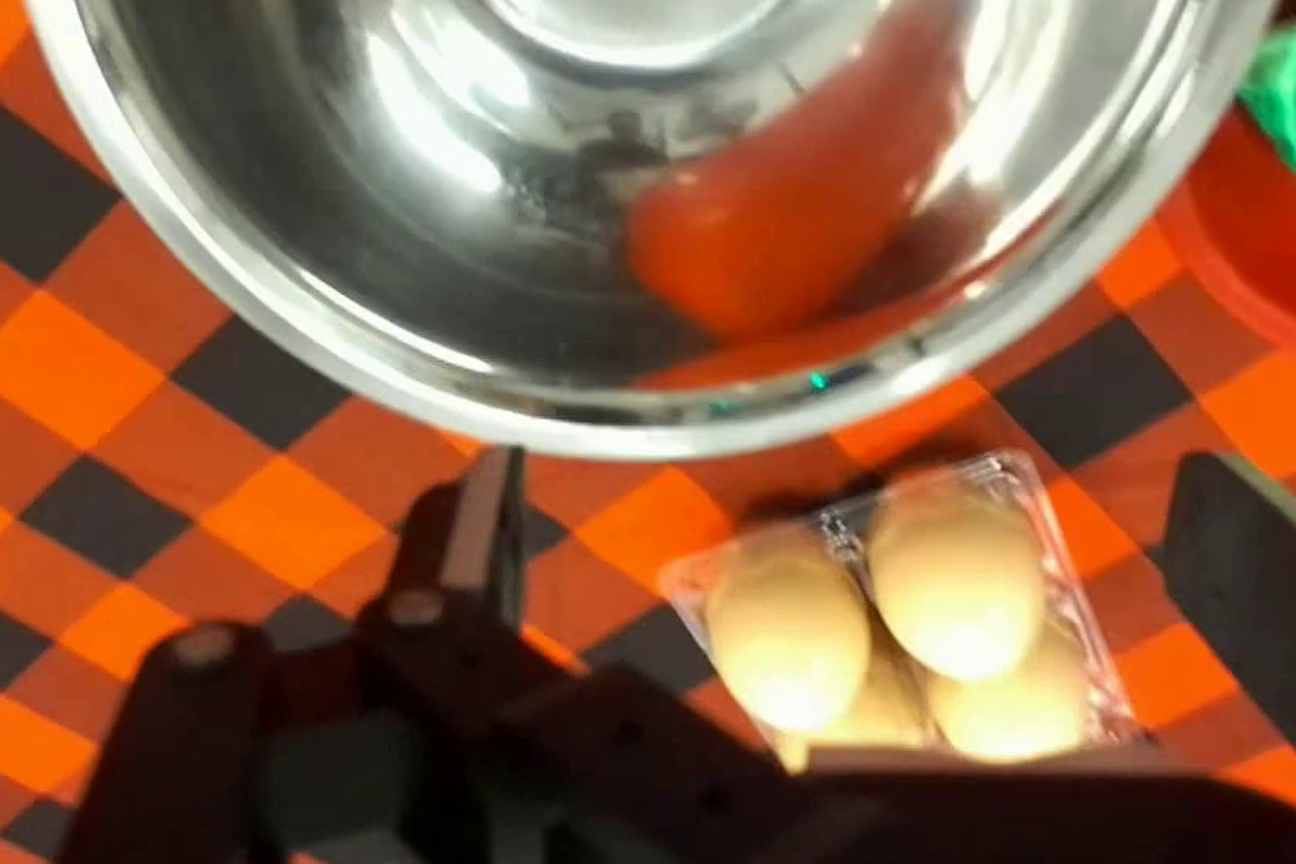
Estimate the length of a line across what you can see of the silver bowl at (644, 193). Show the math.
Actual span ~ 19.0 cm
Opposite edges: (80, 120), (1215, 120)
Span in pixels = 1215 - 80 = 1135 px
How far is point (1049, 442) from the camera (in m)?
0.333
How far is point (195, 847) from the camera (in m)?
0.085
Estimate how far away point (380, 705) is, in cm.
11.1
